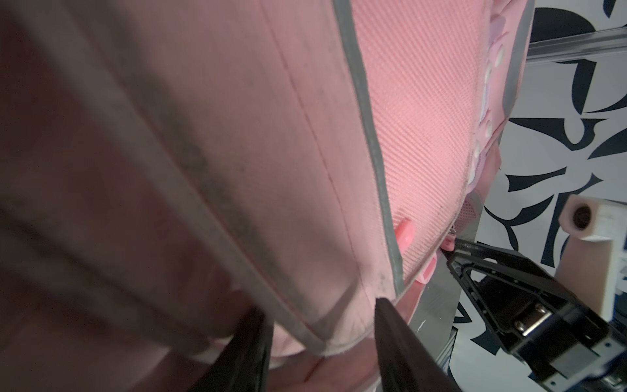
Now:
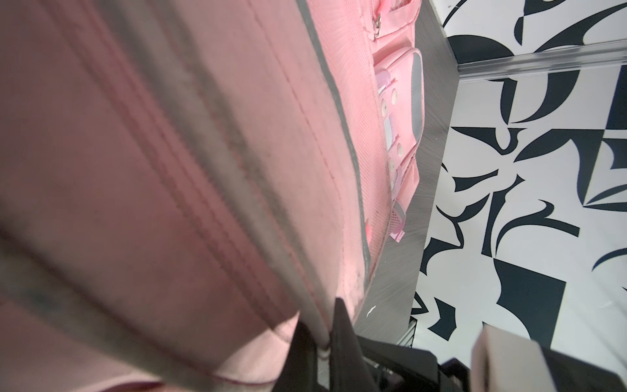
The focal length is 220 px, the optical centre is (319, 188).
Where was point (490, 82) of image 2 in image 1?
[559, 65]
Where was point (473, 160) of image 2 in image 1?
[534, 156]
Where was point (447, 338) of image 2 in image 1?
[493, 352]
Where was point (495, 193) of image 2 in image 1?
[561, 194]
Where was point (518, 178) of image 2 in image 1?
[594, 178]
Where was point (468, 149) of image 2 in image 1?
[528, 144]
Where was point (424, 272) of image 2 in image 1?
hidden
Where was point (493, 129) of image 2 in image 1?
[561, 121]
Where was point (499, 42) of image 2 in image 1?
[579, 15]
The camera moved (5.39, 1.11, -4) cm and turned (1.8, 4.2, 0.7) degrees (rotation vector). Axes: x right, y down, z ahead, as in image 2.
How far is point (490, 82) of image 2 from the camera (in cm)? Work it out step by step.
In image 1: (559, 65)
Lens distortion: small, but non-square pixels can throw off triangulation
Depth by eye ≈ 61.2 cm
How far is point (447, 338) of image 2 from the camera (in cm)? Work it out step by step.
In image 1: (493, 352)
Lens distortion: small, but non-square pixels can throw off triangulation
Depth by eye ≈ 64.7 cm
